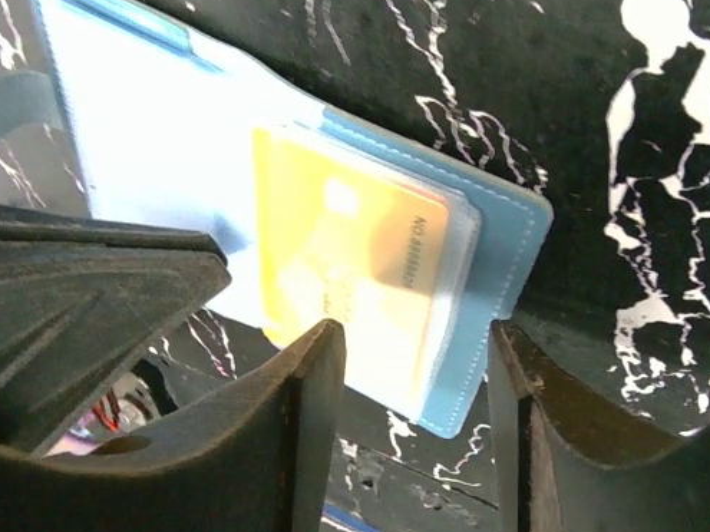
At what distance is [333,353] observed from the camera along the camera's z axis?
0.142 m

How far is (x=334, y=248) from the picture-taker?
17.2 centimetres

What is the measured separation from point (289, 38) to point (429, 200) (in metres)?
0.050

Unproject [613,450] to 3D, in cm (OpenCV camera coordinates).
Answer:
(2.8, 2.0, 6.5)

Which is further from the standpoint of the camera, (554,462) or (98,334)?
(98,334)

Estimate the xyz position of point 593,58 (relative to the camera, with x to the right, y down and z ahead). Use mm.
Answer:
(44, -39, 110)

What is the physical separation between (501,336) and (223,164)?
0.095 meters

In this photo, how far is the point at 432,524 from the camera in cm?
25.6

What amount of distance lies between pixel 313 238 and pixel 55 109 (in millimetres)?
109

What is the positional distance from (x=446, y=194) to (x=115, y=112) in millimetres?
109

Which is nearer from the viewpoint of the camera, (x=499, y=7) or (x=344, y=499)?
(x=499, y=7)

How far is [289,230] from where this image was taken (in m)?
0.178

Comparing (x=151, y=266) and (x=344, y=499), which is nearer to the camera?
(x=151, y=266)

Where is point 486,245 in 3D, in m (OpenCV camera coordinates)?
(0.032, -0.005, 0.146)

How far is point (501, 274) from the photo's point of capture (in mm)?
150

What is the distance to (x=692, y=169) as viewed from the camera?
0.361ft

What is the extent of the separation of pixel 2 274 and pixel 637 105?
0.458 ft

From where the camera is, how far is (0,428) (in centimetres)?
17.1

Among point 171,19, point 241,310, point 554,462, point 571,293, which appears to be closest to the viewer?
point 554,462

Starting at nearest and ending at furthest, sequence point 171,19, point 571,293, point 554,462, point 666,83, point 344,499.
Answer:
point 554,462
point 666,83
point 571,293
point 171,19
point 344,499

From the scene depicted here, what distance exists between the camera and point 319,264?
7.04 inches

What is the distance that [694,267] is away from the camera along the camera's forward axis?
0.121m

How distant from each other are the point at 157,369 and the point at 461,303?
209 millimetres
